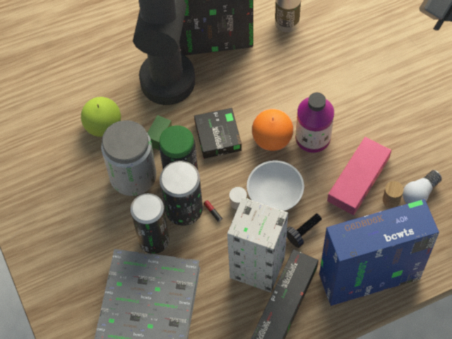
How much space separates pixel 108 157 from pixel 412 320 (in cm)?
117.6

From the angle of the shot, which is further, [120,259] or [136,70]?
[136,70]

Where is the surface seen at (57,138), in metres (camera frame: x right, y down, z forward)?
(-0.305, -0.057, 1.822)

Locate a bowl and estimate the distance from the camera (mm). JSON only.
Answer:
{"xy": [275, 185], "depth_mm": 1763}

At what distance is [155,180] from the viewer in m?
1.78

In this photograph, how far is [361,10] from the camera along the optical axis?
1936 millimetres

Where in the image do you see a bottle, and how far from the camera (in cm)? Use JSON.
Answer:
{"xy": [314, 123], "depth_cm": 171.2}

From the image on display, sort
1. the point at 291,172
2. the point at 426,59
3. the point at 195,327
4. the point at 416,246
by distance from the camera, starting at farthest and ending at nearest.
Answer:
the point at 426,59 > the point at 291,172 > the point at 195,327 > the point at 416,246

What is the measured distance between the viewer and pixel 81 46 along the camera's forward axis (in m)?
1.91

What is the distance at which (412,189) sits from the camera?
5.614 feet

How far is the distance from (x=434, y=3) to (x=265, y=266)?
18.99 inches

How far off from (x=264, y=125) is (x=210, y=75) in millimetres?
188

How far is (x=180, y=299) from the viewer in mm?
1640

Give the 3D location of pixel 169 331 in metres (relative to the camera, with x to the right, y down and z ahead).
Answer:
(-0.091, 0.260, 1.615)

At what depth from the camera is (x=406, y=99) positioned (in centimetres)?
184.2

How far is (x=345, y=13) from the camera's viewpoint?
193.4 cm

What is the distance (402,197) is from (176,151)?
40.6 cm

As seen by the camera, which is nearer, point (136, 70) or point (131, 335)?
point (131, 335)

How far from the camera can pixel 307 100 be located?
1.72 meters
